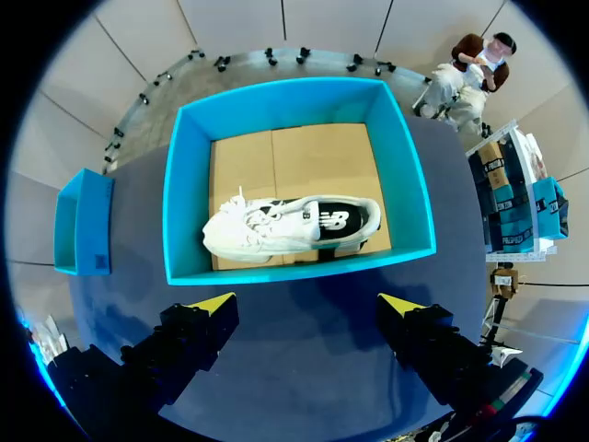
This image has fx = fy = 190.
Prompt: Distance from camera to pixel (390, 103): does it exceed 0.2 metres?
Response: yes

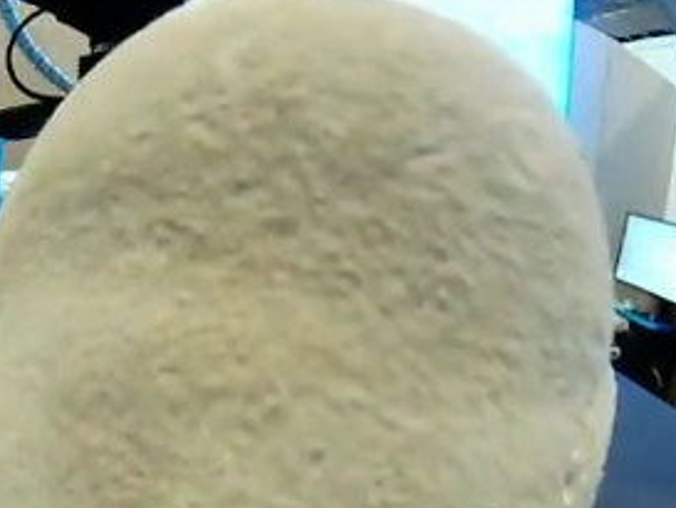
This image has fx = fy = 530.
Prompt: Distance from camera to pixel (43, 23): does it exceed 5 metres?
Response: no

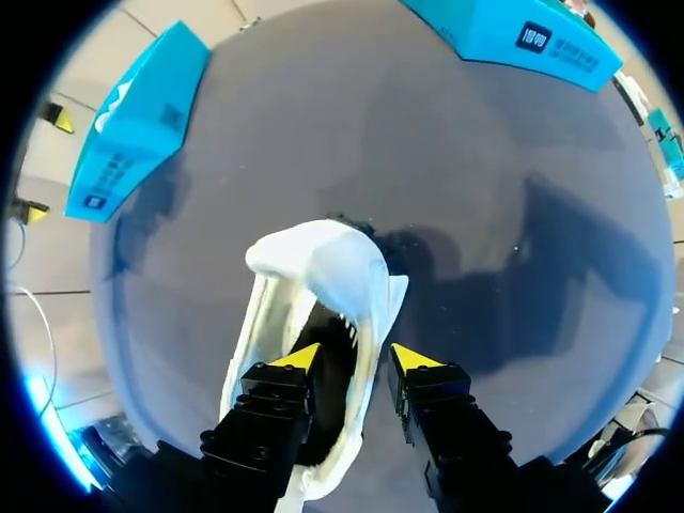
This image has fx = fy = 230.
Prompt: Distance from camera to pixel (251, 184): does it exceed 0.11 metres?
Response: yes

